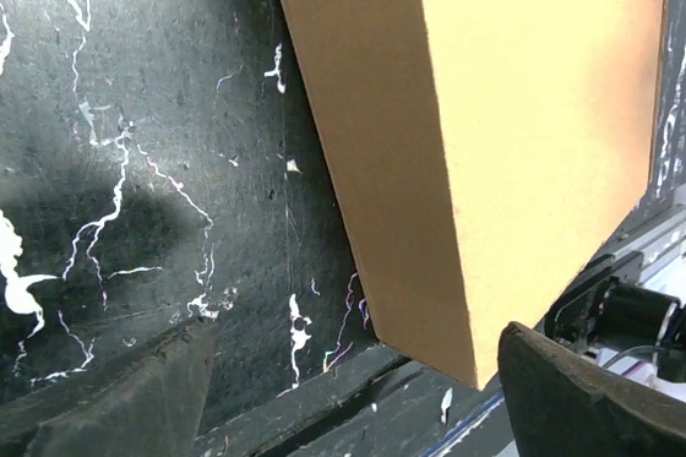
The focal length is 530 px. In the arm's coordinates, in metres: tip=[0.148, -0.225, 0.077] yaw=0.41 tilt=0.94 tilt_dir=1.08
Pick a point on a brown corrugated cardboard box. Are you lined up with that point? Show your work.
Brown corrugated cardboard box: pixel (480, 71)
Going straight down, the gripper lands at: (224, 276)
Gap right in the image ≈ 0.056 m
Gap up in the image ≈ 0.069 m
Image right, in the arm's axes = (cos(yaw), sin(yaw)) = (cos(0.41), sin(0.41)) = (0.917, 0.399)
Image up, in the arm's axes = (-sin(yaw), cos(yaw)) = (-0.399, 0.917)
Move = gap right * image right + gap up * image up = 0.056 * (0.917, 0.399) + 0.069 * (-0.399, 0.917) = (0.024, 0.086) m
Target = tip + move = (0.148, -0.225) + (0.024, 0.086) = (0.172, -0.139) m
Length of the move = sqrt(0.024^2 + 0.086^2) = 0.089 m
Lined up (within 0.02 m)? 0.089 >= 0.02, so no
